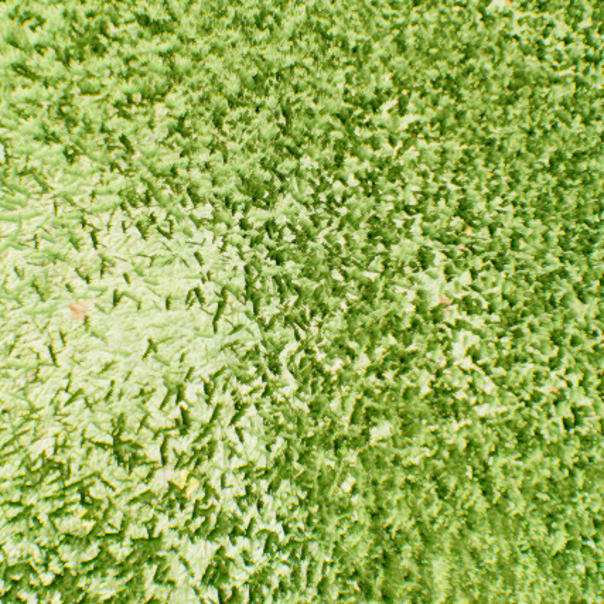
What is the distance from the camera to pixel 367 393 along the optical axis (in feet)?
9.01

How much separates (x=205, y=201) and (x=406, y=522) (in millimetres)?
2087

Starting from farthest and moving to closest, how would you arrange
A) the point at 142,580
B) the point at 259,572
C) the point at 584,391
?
the point at 584,391, the point at 259,572, the point at 142,580

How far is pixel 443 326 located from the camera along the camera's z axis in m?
3.15

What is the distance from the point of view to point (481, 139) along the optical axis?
392cm

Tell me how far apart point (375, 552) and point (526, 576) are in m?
1.15

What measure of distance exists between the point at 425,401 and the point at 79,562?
1.95m

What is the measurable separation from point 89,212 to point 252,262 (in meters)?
0.90

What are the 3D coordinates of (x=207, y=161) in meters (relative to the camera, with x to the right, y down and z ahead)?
(-0.55, -0.81, 2.48)

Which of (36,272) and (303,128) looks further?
(303,128)

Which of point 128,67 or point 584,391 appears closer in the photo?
point 128,67

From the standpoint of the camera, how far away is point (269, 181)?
2.66 meters

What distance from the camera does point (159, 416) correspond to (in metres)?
2.17

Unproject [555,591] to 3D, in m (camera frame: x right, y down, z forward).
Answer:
(1.52, 1.72, 3.12)

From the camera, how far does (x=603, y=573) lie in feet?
11.1

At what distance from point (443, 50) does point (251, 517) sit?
13.0 feet

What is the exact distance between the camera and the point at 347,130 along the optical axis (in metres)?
3.12

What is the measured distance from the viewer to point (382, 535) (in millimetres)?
2536

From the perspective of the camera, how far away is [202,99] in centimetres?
260

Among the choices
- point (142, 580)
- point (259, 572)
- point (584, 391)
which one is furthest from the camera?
point (584, 391)

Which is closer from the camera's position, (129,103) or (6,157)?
(6,157)

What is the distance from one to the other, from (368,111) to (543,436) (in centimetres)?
267

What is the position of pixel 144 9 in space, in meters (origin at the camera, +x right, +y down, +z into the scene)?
(-0.97, -1.82, 2.54)
